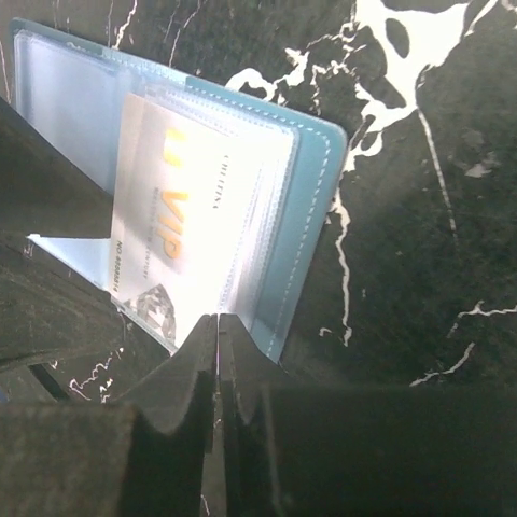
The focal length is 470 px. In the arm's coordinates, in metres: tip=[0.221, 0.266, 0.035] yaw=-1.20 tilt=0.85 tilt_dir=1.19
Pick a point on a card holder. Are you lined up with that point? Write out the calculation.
Card holder: pixel (91, 88)
Spot straight below the gripper: (249, 305)
Offset right in the image ~ -0.075 m
Offset up in the image ~ 0.072 m
Image right, in the arm's axes = (cos(yaw), sin(yaw)) = (cos(-1.20), sin(-1.20)) = (0.362, -0.932)
Image up, in the arm's axes = (-sin(yaw), cos(yaw)) = (0.932, 0.362)
Move = offset right * image right + offset up * image up = -0.075 * (0.362, -0.932) + 0.072 * (0.932, 0.362) = (0.040, 0.096) m
New position = tip + move = (0.221, 0.266) + (0.040, 0.096) = (0.261, 0.362) m
Distance to move = sqrt(0.040**2 + 0.096**2) = 0.104 m
Lined up (within 0.02 m)? 0.104 >= 0.02, so no
